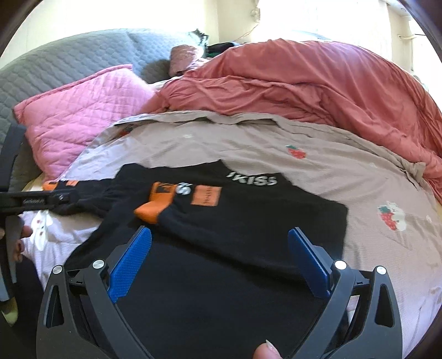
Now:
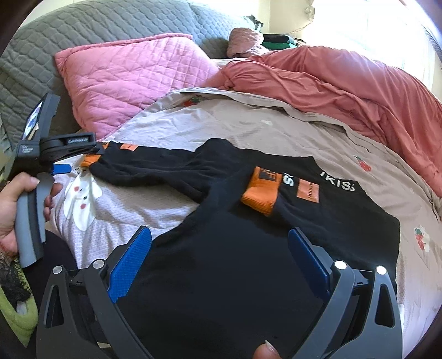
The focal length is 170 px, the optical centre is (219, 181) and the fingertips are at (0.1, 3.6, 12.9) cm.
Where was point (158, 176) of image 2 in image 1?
[79, 203]
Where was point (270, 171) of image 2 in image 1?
[168, 183]
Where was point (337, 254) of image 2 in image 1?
[230, 259]
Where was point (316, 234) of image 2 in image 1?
[202, 239]
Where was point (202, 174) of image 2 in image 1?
[107, 198]
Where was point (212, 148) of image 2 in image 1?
[122, 174]
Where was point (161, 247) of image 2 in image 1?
[76, 257]
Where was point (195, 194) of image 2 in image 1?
[103, 214]
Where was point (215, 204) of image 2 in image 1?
[114, 221]
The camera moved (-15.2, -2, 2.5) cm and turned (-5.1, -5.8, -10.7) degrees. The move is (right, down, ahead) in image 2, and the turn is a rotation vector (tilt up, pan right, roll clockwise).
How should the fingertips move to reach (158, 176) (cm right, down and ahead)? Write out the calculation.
Same point in image 1: (79, 203)
Lens distortion: too large to triangulate
Estimated depth ~ 24.0 cm
Right of the camera ~ -9.0 cm
Down from the camera ~ -0.9 cm
From the fingertips = (right, down, depth) - fingertips = (-9.0, -0.9, 24.0) - (0.1, 3.6, 12.9) = (-9.1, -4.5, 11.1) cm
If I closed now, would that point be between the fingertips? no
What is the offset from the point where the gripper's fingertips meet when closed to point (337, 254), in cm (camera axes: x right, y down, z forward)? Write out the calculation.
Same point in image 1: (230, 259)
Lens distortion: too large to triangulate
Estimated depth ~ 18.6 cm
Right of the camera ~ 17.3 cm
Down from the camera ~ 10.6 cm
From the fingertips = (right, down, depth) - fingertips = (17.3, 10.6, 18.6) - (0.1, 3.6, 12.9) = (17.2, 7.0, 5.7) cm
If I closed now, would that point be between the fingertips? no
